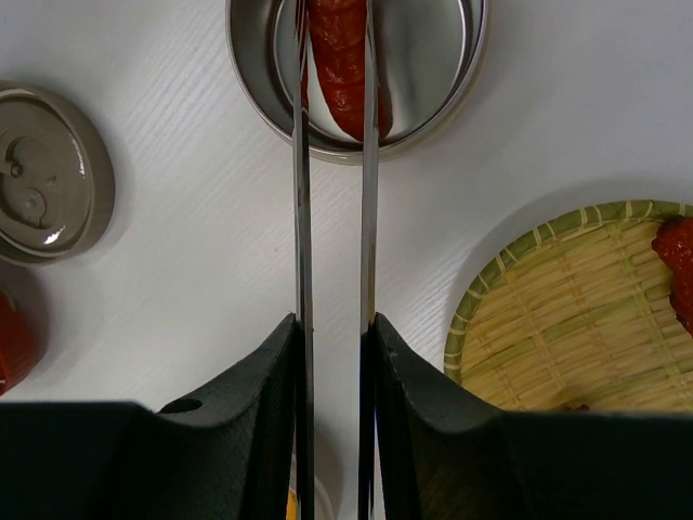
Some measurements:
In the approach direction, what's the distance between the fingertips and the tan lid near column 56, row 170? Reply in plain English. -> Projected onto the approach axis, the distance from the fingertips to the tan lid near column 56, row 170 comes to 13.9 cm.
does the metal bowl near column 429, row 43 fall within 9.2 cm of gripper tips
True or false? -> false
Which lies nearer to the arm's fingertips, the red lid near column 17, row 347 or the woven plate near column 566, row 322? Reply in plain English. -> From the fingertips, the nearer of the red lid near column 17, row 347 and the woven plate is the woven plate.
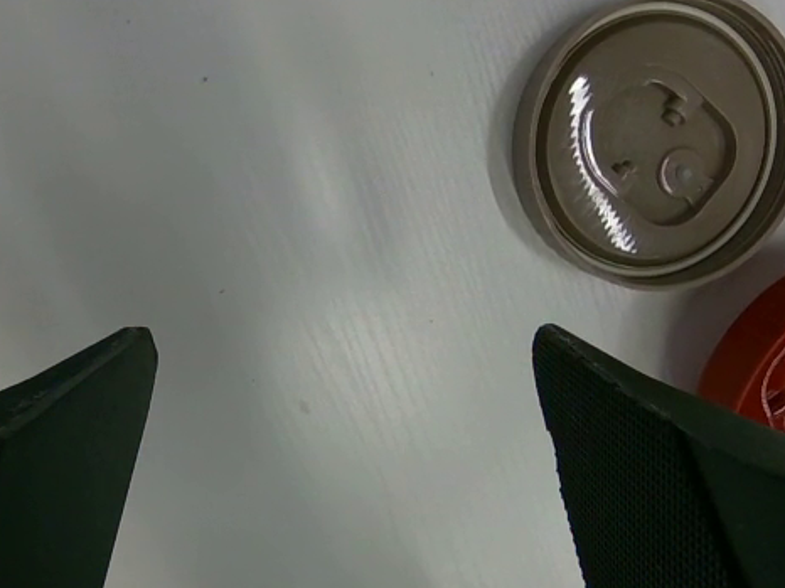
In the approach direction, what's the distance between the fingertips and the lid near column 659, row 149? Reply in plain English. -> Projected onto the approach axis, the distance from the fingertips to the lid near column 659, row 149 comes to 12.3 cm.
